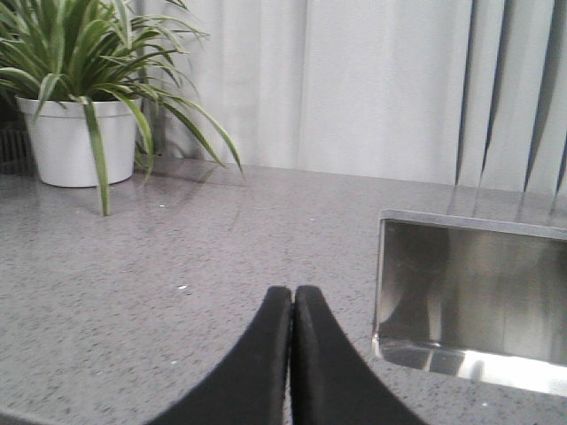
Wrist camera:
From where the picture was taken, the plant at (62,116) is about 60.8 centimeters away.
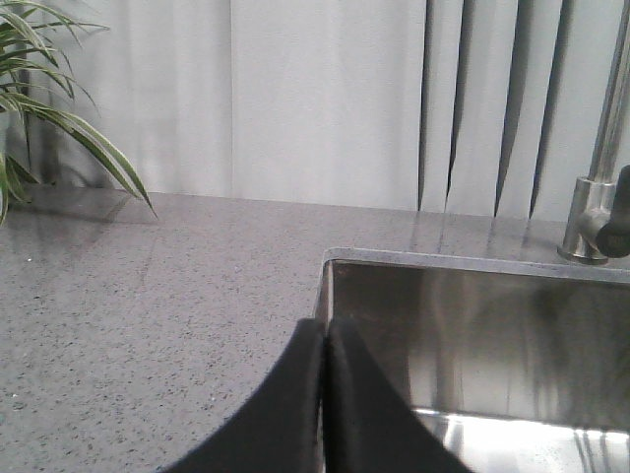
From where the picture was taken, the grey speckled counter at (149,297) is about 42.4 centimeters away.
